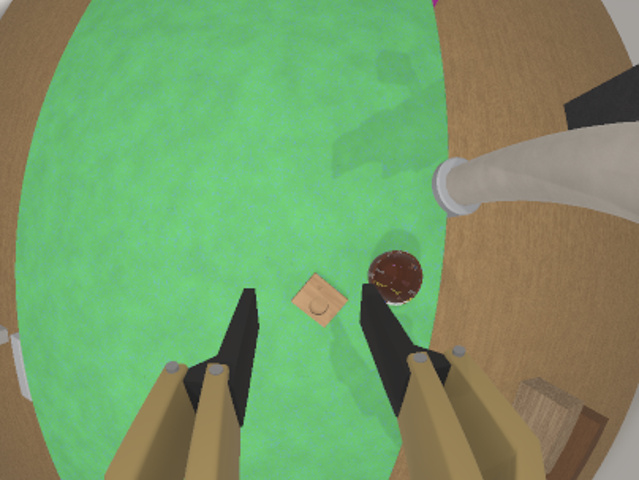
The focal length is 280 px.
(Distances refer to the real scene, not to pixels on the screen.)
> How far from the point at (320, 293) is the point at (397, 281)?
about 11.2cm
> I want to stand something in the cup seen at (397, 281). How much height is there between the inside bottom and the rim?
about 5.8cm
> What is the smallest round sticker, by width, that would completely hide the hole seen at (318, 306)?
about 2.6cm
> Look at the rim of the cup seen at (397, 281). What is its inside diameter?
about 6.3cm
